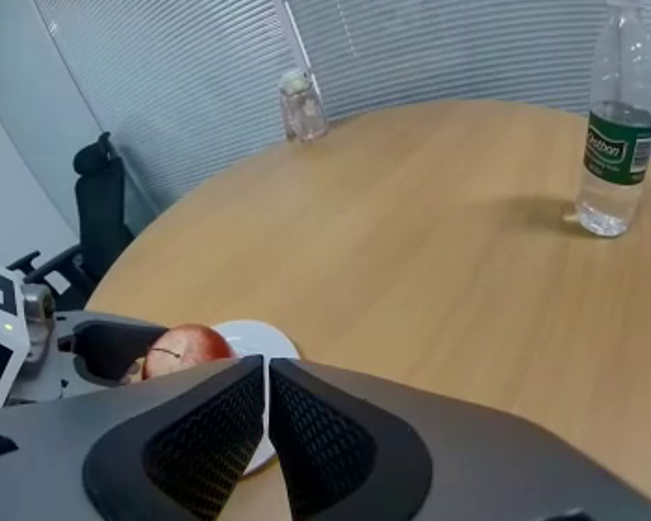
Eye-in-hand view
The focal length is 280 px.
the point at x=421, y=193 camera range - 38cm
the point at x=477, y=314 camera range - 23cm
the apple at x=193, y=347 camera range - 18cm
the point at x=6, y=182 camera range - 113cm
